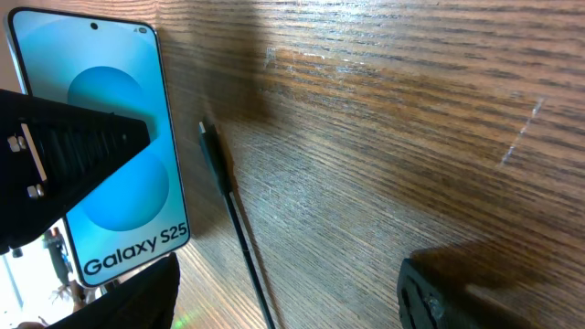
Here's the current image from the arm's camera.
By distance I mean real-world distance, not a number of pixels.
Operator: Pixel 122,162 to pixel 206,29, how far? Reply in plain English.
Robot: It comes to 0.082 m.
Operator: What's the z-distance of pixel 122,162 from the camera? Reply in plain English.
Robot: Roughly 0.158 m.
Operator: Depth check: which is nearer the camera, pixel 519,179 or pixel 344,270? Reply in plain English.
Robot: Pixel 519,179 sits closer.
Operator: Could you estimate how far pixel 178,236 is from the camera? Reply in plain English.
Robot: I'd say 0.204 m.
